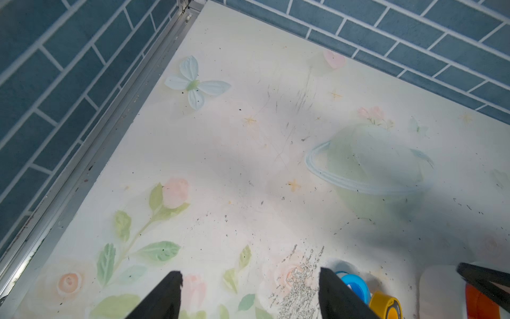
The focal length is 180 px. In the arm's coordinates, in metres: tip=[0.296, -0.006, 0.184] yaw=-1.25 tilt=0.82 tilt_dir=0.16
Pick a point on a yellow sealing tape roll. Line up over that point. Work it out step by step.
Yellow sealing tape roll: at (385, 305)
Going straight down, the gripper lands at: (228, 250)
Offset right in the picture ≈ 0.207 m
Offset up in the picture ≈ -0.062 m
Picture right, in the arm's axes = (cos(yaw), sin(yaw)) = (cos(-1.25), sin(-1.25)) = (0.315, -0.949)
Picture up, in the arm's axes = (-sin(yaw), cos(yaw)) = (0.949, 0.315)
Move = offset right × picture right + offset up × picture up = 0.207 × (0.315, -0.949) + (-0.062) × (0.949, 0.315) = (0.006, -0.216) m
Target = tip + move = (0.296, -0.006) + (0.006, -0.216) = (0.302, -0.222) m
Length of the move = √(0.006² + (-0.216)²) = 0.216 m
Lined up before moving (within 0.02 m)? 0.216 ≥ 0.02, so no
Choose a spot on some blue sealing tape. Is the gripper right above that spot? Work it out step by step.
Blue sealing tape: at (353, 280)
Going straight down, the gripper lands at: (228, 250)
Offset right in the picture ≈ 0.175 m
Offset up in the picture ≈ -0.037 m
Picture right, in the arm's axes = (cos(yaw), sin(yaw)) = (cos(-1.25), sin(-1.25)) = (0.315, -0.949)
Picture up, in the arm's axes = (-sin(yaw), cos(yaw)) = (0.949, 0.315)
Move = offset right × picture right + offset up × picture up = 0.175 × (0.315, -0.949) + (-0.037) × (0.949, 0.315) = (0.020, -0.178) m
Target = tip + move = (0.296, -0.006) + (0.020, -0.178) = (0.316, -0.184) m
Length of the move = √(0.020² + (-0.178)²) = 0.179 m
Lined up (within 0.02 m)? 0.179 ≥ 0.02, so no
